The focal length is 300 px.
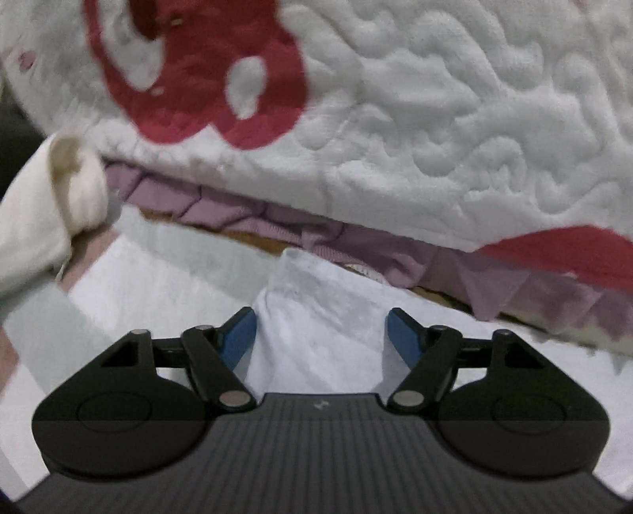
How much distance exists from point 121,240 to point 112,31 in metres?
0.164

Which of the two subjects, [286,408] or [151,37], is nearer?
[286,408]

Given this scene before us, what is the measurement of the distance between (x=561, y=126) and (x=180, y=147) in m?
0.217

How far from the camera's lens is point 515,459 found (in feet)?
0.112

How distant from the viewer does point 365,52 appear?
0.101 metres

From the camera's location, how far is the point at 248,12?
10.5 cm

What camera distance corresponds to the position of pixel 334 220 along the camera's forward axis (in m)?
0.168

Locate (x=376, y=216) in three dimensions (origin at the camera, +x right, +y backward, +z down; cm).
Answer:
(2.9, -14.8, -1.3)

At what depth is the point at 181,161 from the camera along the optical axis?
185 mm

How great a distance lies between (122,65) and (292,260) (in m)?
0.198

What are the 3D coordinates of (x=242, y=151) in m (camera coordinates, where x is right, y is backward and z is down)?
(-0.044, -0.160, -0.053)

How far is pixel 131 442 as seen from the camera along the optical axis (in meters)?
0.040

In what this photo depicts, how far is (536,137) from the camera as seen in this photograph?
0.088 metres

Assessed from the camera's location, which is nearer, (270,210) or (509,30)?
(509,30)

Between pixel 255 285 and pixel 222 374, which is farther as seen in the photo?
pixel 255 285

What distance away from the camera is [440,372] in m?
0.069

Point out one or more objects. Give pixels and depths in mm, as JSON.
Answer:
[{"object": "purple frill", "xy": [356, 245], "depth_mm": 170}, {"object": "quilted white blanket", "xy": [455, 119], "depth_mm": 102}, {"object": "white garment", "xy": [317, 316], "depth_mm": 160}]

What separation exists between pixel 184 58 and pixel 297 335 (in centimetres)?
17.3
